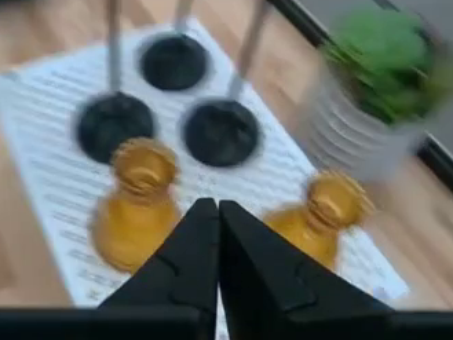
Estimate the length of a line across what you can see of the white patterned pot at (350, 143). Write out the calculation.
True span ≈ 12.0 cm
Edge pixels: (302, 108), (401, 162)
Apparent span = √((401 - 302)² + (162 - 108)²) = 113 px
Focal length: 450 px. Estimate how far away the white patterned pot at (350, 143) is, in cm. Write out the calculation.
Depth = focal length · true span / apparent span = 450 · 12.0 / 113 = 47.8 cm
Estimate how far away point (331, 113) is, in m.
0.464
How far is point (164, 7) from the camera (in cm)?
68.2
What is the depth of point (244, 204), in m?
0.352
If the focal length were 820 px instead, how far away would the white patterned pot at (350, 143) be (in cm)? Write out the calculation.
Depth = focal length · true span / apparent span = 820 · 12.0 / 113 = 87.1 cm
